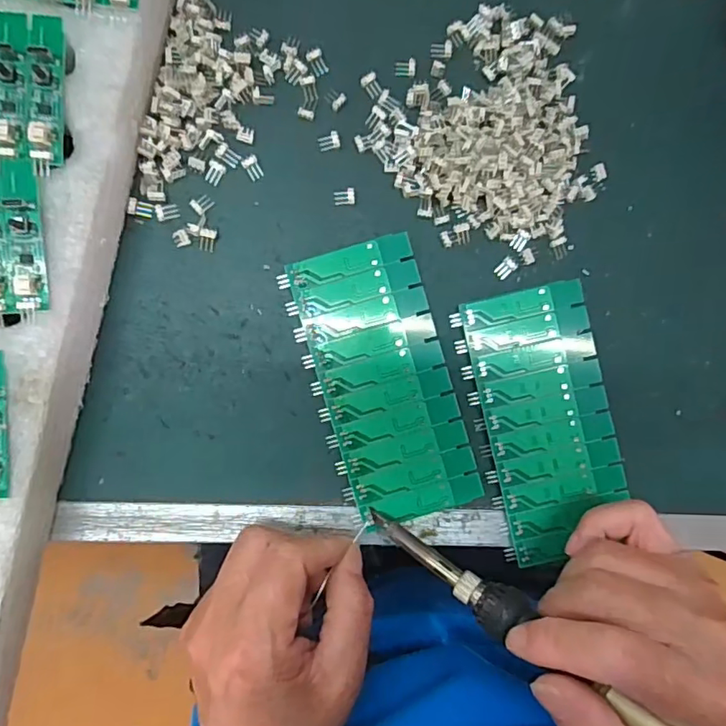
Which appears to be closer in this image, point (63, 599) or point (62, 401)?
point (62, 401)

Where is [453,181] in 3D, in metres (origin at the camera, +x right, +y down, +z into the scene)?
(0.046, -0.092, 0.275)

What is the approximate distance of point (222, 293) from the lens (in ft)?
0.908

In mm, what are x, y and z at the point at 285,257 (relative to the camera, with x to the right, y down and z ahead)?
(-39, -53, 279)

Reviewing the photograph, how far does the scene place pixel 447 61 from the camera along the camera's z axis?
28.4 cm

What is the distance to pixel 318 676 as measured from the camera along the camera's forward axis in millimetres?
224

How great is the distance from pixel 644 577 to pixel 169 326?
0.802 ft

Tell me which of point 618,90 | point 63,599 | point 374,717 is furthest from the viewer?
point 63,599

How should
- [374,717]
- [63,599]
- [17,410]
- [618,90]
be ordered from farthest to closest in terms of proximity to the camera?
[63,599]
[618,90]
[374,717]
[17,410]

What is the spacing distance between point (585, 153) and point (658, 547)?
20.1cm

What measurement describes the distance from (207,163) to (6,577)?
0.209 m

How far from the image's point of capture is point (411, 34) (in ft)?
0.934

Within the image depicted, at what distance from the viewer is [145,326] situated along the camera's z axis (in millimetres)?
274

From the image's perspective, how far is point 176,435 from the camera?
274 mm

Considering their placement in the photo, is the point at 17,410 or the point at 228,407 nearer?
the point at 17,410

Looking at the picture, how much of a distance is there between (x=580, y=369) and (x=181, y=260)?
210 mm

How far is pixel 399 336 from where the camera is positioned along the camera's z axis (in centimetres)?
26.9

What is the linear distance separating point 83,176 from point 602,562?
275 mm

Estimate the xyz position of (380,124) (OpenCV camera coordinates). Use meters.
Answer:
(0.009, -0.122, 0.280)

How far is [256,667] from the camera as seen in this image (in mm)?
207

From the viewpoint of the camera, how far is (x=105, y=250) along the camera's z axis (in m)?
0.259

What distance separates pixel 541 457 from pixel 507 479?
0.021 m
